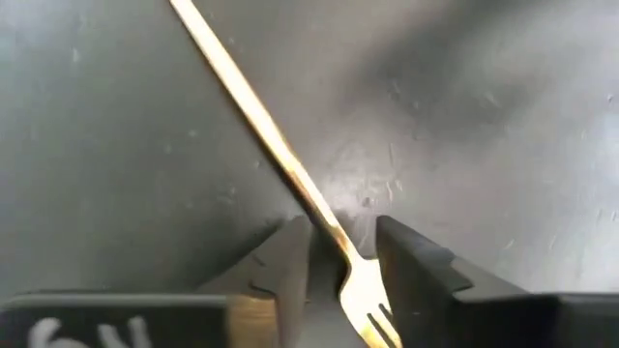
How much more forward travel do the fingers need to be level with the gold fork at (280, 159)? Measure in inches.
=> Estimated 0.7 inches.
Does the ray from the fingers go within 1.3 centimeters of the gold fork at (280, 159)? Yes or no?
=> no
